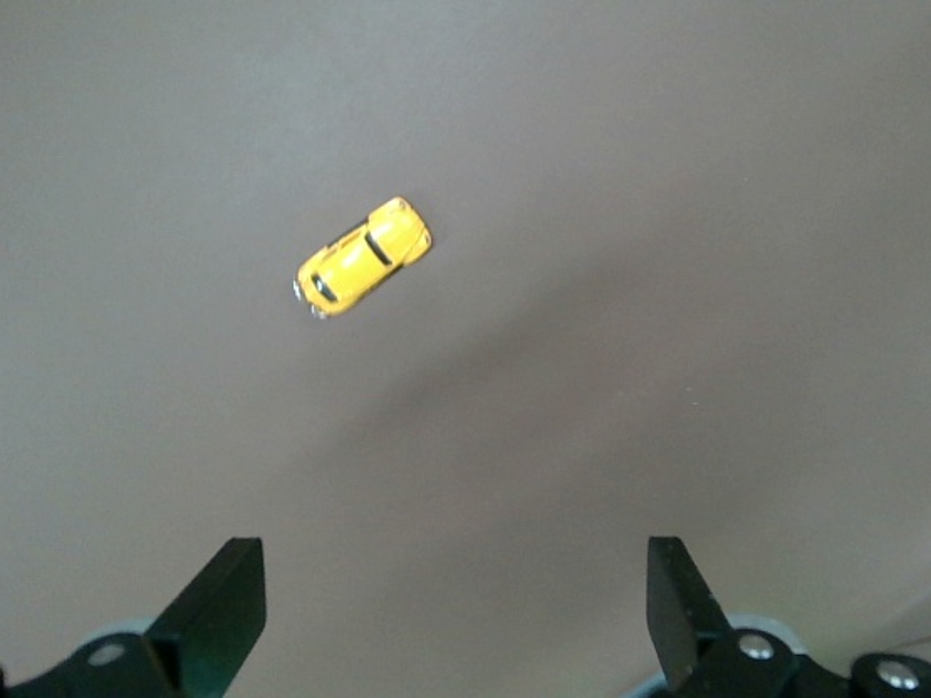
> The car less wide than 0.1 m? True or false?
true
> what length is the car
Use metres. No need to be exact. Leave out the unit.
0.11
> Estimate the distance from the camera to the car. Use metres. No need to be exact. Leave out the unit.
0.48
